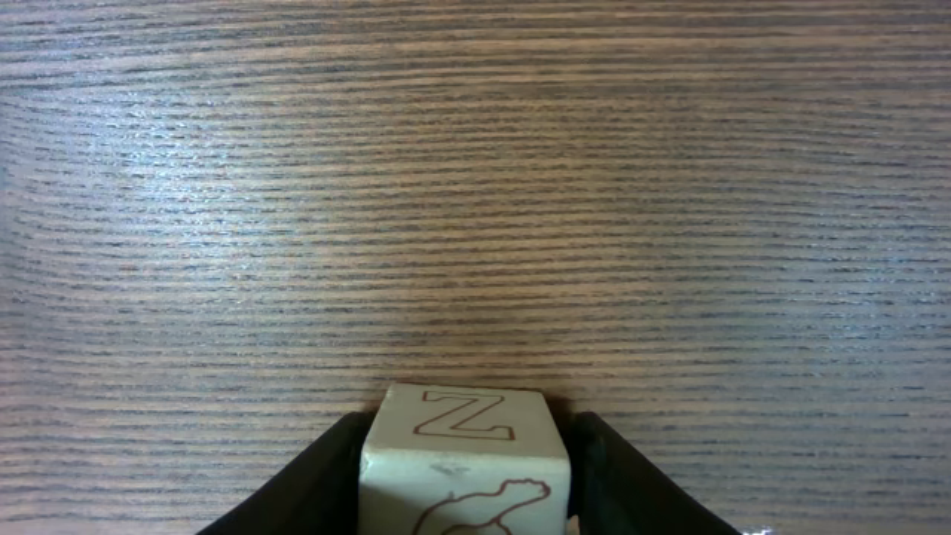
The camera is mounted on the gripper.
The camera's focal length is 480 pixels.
In 3D, how far are the fingertips from the white cube?
A) 25 mm
B) 12 mm
C) 54 mm
Answer: A)
